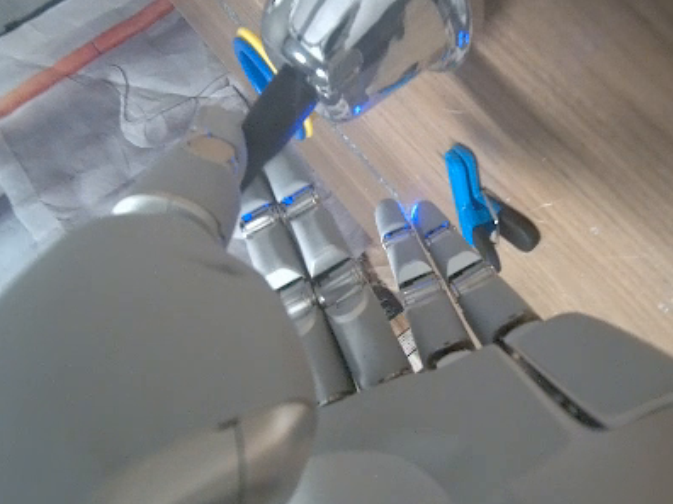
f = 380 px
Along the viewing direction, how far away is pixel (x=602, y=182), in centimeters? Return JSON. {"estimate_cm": 14.7}
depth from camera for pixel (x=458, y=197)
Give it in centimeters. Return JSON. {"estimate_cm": 23.8}
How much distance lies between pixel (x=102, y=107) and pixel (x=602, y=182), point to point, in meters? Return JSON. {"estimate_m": 0.853}
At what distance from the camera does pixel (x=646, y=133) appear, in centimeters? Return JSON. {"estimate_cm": 11.8}
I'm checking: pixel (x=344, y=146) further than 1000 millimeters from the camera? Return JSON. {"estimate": false}
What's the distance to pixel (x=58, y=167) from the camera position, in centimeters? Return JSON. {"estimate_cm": 75.5}
